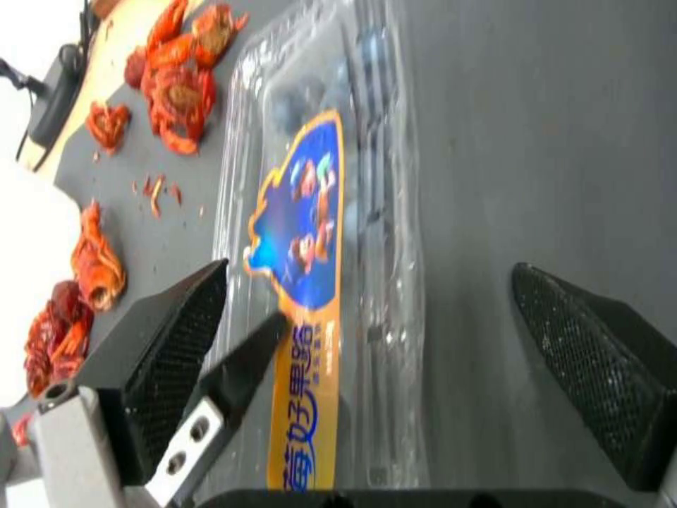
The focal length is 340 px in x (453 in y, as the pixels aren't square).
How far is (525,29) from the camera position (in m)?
0.144

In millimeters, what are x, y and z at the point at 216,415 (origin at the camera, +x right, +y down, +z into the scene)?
(-43, 42, 118)

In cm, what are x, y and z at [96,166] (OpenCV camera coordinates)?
(-28.9, -7.9, 40.4)

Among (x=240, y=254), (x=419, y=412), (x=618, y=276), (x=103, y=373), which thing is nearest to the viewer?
(x=103, y=373)

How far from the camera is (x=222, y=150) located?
0.258 meters

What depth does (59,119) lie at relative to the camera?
54.6 centimetres

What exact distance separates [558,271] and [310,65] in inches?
6.54

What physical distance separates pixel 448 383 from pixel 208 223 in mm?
186

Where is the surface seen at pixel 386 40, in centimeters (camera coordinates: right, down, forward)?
(2.5, -8.8, 18.6)

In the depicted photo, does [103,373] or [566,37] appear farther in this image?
[566,37]

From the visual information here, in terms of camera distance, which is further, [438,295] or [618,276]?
[438,295]

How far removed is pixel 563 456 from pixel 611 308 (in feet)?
0.138

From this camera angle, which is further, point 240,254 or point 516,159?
point 240,254

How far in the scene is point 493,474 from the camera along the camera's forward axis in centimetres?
11.4

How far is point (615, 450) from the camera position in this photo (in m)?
0.077

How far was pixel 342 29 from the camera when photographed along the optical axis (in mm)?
208

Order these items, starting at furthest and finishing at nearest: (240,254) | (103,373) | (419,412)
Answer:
(240,254)
(419,412)
(103,373)

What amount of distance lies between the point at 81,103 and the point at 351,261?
571 millimetres

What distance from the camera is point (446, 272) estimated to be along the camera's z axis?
0.457 ft

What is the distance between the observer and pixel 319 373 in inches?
5.65

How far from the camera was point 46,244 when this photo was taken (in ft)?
1.116

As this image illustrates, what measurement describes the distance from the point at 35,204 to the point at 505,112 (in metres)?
0.417

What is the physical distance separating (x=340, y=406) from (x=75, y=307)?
0.283 metres
